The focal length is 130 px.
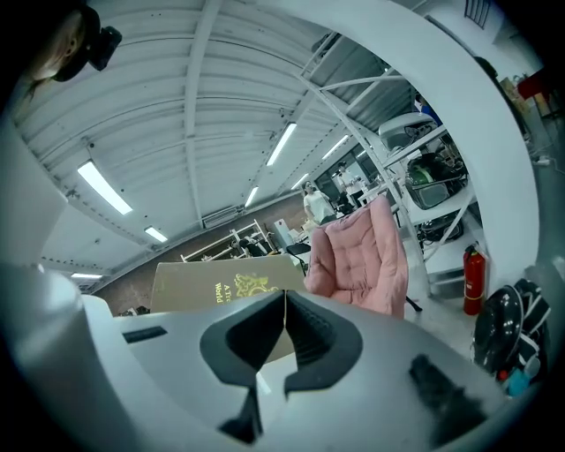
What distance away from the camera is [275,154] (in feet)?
8.858

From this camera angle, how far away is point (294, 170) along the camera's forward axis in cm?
490.8

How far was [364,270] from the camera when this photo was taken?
0.738 meters

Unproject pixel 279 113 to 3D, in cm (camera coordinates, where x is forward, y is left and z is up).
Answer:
(205.3, 10.6, 208.6)

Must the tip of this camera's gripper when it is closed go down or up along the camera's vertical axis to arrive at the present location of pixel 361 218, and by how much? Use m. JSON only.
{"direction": "up", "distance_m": 0.099}

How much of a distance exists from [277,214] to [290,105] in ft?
13.160

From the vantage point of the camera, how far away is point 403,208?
645mm

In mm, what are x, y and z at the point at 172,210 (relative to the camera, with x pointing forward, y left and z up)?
(2833, 2897, 387)

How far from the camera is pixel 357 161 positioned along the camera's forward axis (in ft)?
14.258

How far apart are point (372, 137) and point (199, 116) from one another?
525.6 centimetres

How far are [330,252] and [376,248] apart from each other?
1.093 ft

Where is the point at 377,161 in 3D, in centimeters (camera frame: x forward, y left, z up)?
(64.1, -53.6, 37.5)

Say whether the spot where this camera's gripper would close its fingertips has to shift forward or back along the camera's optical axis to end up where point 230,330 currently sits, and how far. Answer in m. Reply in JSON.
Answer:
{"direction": "back", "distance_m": 0.050}

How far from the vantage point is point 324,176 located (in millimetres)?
5067

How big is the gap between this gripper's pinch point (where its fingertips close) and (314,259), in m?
0.892

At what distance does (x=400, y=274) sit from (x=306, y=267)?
1.399 m

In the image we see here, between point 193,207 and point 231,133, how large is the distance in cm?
241.1

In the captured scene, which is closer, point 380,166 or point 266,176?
point 380,166

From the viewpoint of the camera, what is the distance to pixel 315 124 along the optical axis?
9.591 ft

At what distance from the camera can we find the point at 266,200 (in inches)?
207.24

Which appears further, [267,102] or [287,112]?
[287,112]

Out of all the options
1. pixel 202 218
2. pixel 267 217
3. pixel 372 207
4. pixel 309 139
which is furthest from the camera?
pixel 267 217

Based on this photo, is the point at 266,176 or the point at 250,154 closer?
the point at 250,154

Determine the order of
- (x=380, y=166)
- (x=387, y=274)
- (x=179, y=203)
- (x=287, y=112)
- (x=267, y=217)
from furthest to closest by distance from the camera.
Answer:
(x=267, y=217), (x=179, y=203), (x=287, y=112), (x=380, y=166), (x=387, y=274)

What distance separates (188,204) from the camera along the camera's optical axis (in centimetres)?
308.6

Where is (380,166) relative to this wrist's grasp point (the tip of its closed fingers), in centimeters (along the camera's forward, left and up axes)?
(53.1, -56.0, 39.5)

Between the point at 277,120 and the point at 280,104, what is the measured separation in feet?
1.212
